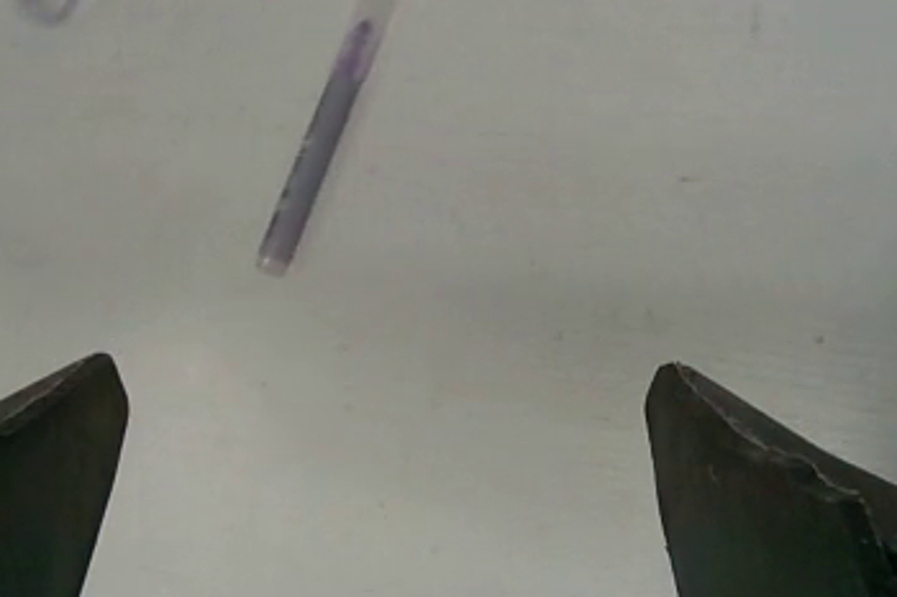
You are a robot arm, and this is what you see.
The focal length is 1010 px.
Q1. If the end effector travels 400 mm straight along where it's pointed, does it stop short of the purple pen at (378, 3)?
a: Yes
b: No
A1. b

Q2. How much do the fingers need to go left or right to get in line with the purple pen at (378, 3)?
A2. Left 15 mm.

